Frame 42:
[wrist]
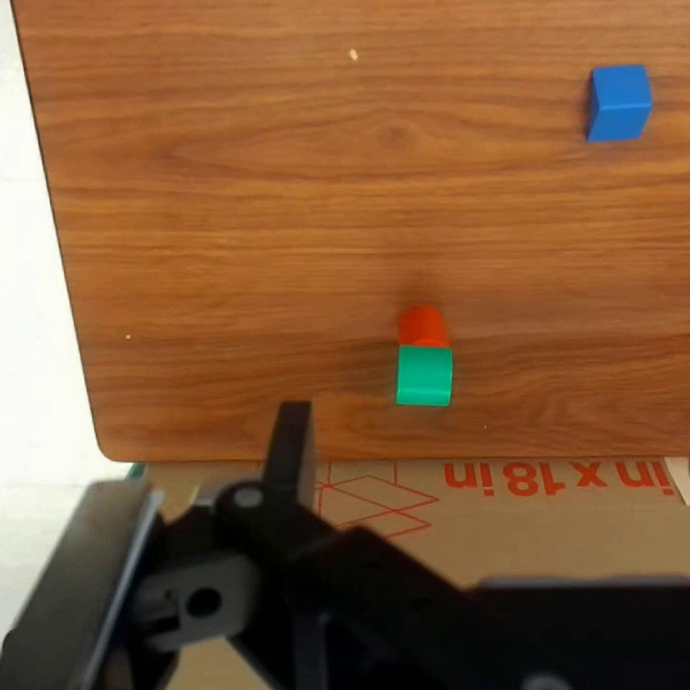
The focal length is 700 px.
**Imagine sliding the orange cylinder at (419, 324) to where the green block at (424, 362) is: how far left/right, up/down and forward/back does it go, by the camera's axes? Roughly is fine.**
right 0 mm, down 22 mm and back 44 mm

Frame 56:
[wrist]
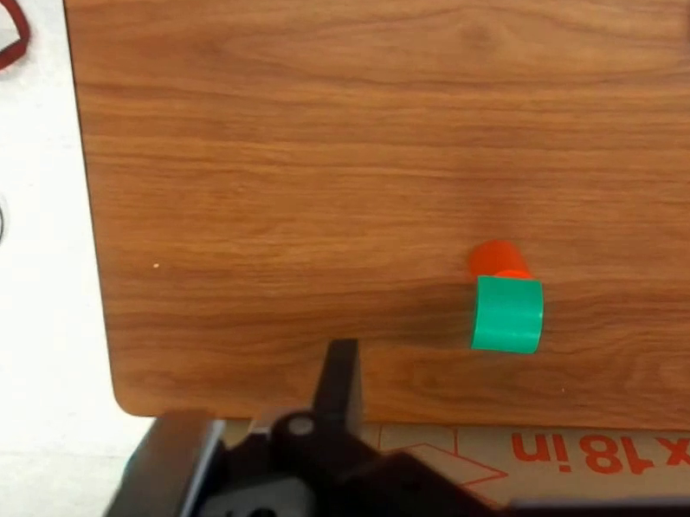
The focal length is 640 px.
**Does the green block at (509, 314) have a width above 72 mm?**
no

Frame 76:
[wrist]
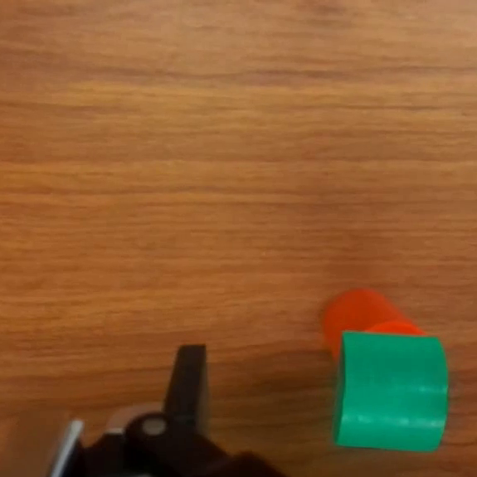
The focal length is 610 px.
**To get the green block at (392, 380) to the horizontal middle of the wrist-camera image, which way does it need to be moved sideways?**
left

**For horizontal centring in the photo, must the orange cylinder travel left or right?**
left

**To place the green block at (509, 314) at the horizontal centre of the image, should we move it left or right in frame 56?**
left

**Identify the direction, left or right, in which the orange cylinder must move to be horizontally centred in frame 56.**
left

